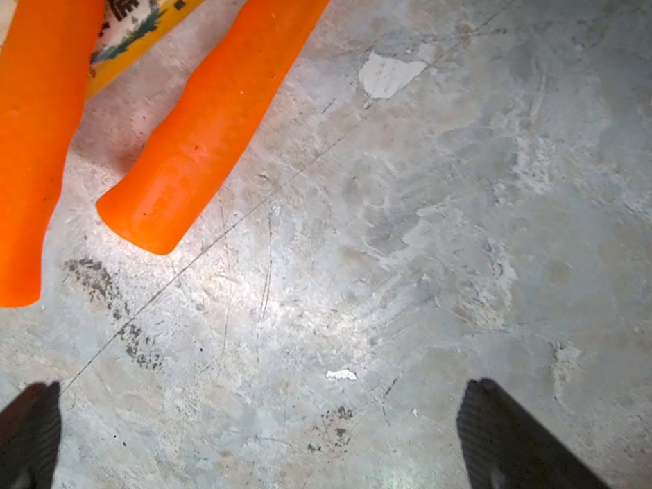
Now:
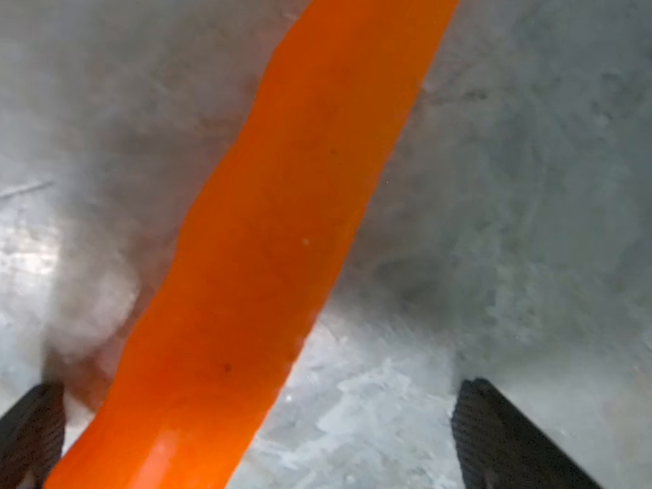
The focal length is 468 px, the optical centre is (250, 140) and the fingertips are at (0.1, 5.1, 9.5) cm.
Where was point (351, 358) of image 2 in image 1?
[425, 193]
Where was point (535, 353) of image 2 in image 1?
[546, 201]
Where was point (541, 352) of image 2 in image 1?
[550, 201]
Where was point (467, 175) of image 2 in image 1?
[496, 78]
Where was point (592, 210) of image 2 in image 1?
[577, 104]
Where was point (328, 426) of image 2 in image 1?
[409, 241]
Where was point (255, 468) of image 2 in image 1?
[363, 266]
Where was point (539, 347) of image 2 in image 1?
[548, 197]
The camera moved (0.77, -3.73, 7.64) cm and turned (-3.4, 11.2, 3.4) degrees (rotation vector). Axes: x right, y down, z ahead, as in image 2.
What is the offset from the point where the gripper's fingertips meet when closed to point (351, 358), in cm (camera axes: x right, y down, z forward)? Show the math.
Match in image 1: (425, 193)
Lens distortion: small
Corrected for the turn = (425, 193) rotated by (3.4, -11.2, -3.4) degrees = (328, 156)
Disparity in y = 156 - 358 = -202 px
Pixels from centre = 156 - 140 = 16 px
Depth = (focal length · move down - pixels from centre · move ahead) / disparity = (468 · (-3.73) - 16 · 7.64) / (-202) = (-1745.64 - 122.24) / (-202) = -1867.88 / (-202) = 9.2 cm
Right of the camera ≈ 2.0 cm
Down from the camera ≈ 4.0 cm
Offset = (right, down, depth) - fingertips = (2.0, 4.0, 9.2) - (0.1, 5.1, 9.5) = (1.9, -1.1, -0.3) cm
Between the fingers? maybe
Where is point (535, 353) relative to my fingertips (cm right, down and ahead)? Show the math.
Match in image 1: (546, 201)
Lens distortion: small
Corrected for the turn = (546, 201) rotated by (3.4, -11.2, -3.4) degrees = (432, 155)
Disparity in y = 155 - 353 = -198 px
Pixels from centre = 155 - 140 = 15 px
Depth = (focal length · move down - pixels from centre · move ahead) / disparity = (468 · (-3.73) - 15 · 7.64) / (-198) = (-1745.64 - 114.6) / (-198) = -1860.24 / (-198) = 9.4 cm
Right of the camera ≈ 5.7 cm
Down from the camera ≈ 4.0 cm
Offset = (right, down, depth) - fingertips = (5.7, 4.0, 9.4) - (0.1, 5.1, 9.5) = (5.6, -1.1, -0.1) cm
Between the fingers? no
